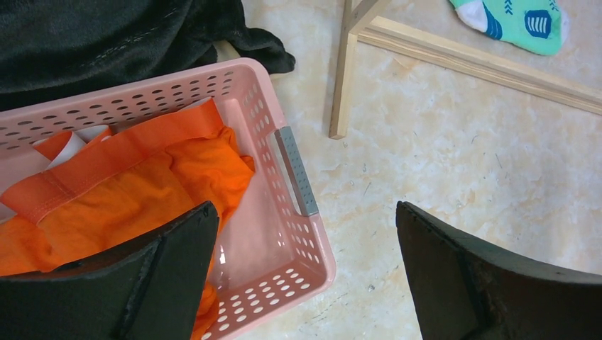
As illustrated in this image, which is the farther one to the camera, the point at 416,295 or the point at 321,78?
the point at 321,78

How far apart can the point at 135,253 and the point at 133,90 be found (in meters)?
0.18

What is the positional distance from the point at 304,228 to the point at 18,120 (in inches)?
8.83

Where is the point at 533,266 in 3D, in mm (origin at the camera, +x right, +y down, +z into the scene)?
(55, 23, 73)

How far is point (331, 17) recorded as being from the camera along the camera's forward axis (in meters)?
0.38

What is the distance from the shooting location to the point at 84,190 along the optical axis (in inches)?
8.91

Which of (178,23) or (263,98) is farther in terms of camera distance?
(263,98)

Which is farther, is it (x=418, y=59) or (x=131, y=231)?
(x=418, y=59)

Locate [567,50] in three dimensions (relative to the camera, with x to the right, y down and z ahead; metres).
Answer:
(0.451, -0.206, 0.523)

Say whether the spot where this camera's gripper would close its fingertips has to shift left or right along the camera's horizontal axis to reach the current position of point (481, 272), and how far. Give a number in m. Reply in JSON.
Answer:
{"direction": "right", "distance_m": 0.044}

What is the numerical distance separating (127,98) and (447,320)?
249 millimetres

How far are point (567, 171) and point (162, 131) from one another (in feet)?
1.99

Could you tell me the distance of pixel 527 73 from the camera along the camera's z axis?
42.1cm

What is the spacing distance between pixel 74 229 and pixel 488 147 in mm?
496

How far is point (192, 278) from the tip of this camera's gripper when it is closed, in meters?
0.06

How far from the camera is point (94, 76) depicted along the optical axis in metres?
0.21

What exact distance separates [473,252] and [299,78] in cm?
30.8

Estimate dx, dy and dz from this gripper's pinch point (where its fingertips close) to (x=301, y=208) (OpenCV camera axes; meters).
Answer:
(-0.004, 0.015, 0.120)

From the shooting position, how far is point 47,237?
0.21m

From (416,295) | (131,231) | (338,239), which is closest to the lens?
(416,295)

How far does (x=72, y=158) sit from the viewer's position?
234 millimetres

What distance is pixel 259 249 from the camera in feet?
1.08

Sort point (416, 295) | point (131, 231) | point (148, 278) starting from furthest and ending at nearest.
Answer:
1. point (131, 231)
2. point (416, 295)
3. point (148, 278)

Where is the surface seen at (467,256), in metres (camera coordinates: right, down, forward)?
(0.045, 0.024, 0.084)

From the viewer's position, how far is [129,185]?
244mm

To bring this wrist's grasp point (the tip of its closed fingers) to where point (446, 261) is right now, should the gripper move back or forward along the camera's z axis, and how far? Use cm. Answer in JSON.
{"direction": "back", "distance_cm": 5.3}

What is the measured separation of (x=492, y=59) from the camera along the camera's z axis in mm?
400
